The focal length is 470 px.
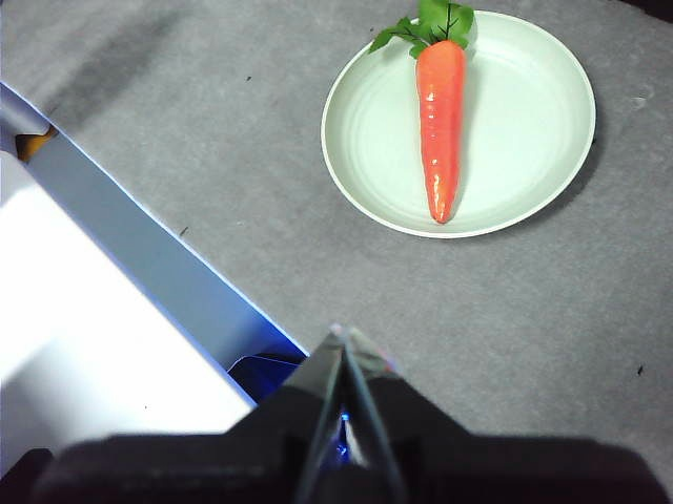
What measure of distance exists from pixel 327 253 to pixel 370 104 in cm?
13.8

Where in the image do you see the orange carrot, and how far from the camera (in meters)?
(442, 116), 0.350 meters

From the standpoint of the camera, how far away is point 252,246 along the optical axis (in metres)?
0.383

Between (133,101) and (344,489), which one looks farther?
(133,101)

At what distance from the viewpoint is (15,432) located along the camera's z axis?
37.7 cm

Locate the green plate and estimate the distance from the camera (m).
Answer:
(526, 126), 0.364 m

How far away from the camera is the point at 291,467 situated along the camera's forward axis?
0.207ft

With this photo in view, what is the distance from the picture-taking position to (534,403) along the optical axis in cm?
30.1

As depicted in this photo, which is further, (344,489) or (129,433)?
(129,433)

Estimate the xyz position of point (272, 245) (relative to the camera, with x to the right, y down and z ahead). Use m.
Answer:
(-0.058, -0.004, 0.380)

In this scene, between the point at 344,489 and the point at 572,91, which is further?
the point at 572,91

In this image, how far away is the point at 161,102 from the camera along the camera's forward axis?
0.459 m

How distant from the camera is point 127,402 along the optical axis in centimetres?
36.7

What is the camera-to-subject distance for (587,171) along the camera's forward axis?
0.346m

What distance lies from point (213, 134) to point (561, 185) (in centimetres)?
29.3

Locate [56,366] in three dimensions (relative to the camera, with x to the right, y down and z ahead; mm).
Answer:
(-234, 95, 386)

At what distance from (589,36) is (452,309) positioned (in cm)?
25.3

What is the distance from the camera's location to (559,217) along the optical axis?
338 millimetres

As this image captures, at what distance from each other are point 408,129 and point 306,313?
17.1 cm
